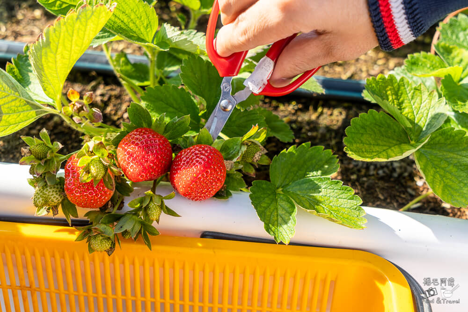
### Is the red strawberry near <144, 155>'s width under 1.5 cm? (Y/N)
N

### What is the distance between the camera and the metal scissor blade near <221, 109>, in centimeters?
41.6 cm

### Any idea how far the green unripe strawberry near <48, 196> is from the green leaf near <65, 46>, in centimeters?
9.1 cm

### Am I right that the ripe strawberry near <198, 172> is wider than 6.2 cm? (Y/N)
N

